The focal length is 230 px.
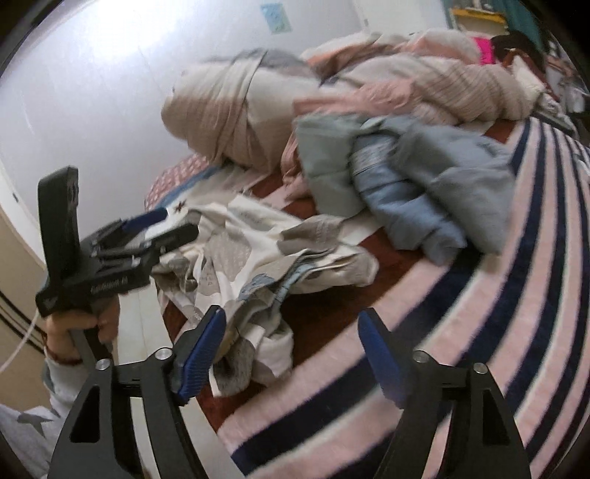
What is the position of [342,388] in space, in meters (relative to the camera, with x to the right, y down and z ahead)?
(0.047, 0.122, 0.170)

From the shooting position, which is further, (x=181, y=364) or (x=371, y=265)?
(x=371, y=265)

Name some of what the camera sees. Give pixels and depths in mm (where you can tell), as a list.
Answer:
- pants (258, 258): 234 mm
- bed (479, 313)

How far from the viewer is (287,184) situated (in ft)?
1.253

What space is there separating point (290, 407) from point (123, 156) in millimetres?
2143

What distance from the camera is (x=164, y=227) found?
0.467m

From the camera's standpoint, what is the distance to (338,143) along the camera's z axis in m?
0.237

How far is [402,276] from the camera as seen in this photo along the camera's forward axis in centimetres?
22.7

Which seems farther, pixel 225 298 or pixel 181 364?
pixel 225 298

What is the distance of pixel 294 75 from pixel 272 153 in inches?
6.89

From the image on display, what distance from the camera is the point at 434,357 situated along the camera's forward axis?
0.517 ft

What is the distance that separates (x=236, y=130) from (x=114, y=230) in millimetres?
322

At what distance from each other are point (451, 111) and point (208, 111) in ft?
1.956

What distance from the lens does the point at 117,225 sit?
201 millimetres

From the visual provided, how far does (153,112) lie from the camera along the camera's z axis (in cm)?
139.4

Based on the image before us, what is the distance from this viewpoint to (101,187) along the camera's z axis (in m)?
1.456

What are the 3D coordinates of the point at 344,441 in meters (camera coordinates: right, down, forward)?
(0.046, 0.159, 0.134)

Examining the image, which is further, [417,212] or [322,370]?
[417,212]
